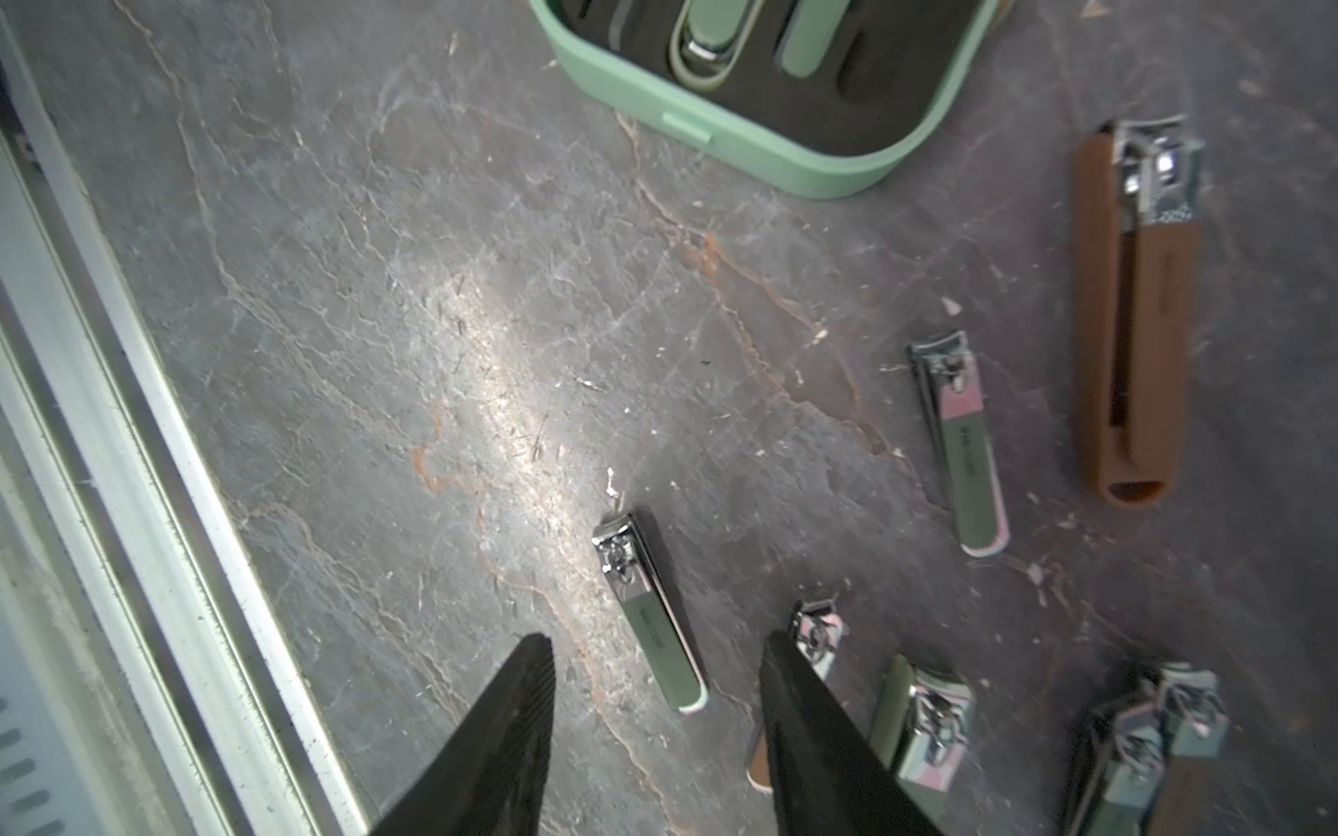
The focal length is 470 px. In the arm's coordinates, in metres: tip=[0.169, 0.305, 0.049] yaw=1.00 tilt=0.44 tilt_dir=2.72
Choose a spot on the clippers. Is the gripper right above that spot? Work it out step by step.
Clippers: at (649, 612)
Where the gripper would land: (668, 603)
Error right in the picture ≈ -0.006 m
Error up in the picture ≈ -0.002 m
Picture right, in the arm's axes = (cos(yaw), sin(yaw)) = (cos(1.00), sin(1.00)) = (0.540, 0.841)
Picture up, in the arm's axes = (-sin(yaw), cos(yaw)) = (-0.841, 0.540)
Move = error right · picture right + error up · picture up = -0.006 · (0.540, 0.841) + (-0.002) · (-0.841, 0.540) = (-0.002, -0.006) m
New position = tip + move = (0.169, 0.305) + (-0.002, -0.006) = (0.167, 0.299) m
Distance to move = √((-0.002)² + (-0.006)²) = 0.006 m
Lined up (within 0.02 m)? 0.006 < 0.02, so yes
